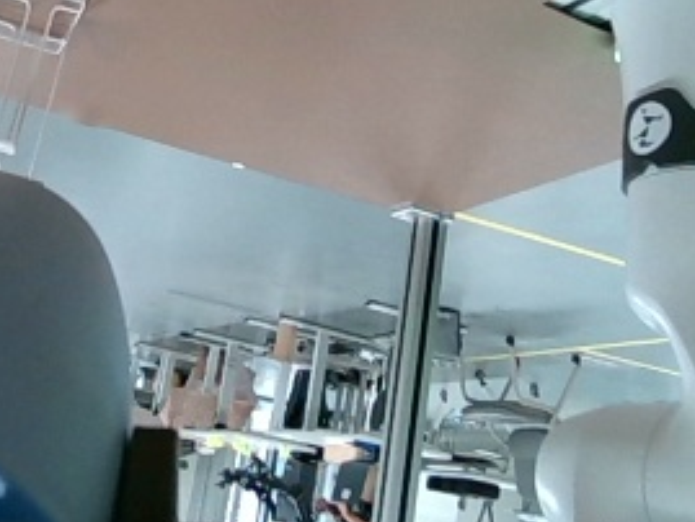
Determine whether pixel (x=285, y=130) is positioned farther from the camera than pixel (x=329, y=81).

Yes

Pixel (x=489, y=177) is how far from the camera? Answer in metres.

1.207

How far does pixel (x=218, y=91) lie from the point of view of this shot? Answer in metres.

1.047

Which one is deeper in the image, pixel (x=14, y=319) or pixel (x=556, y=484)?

pixel (x=556, y=484)

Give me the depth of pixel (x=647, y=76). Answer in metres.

0.703

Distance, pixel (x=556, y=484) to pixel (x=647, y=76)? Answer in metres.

0.280

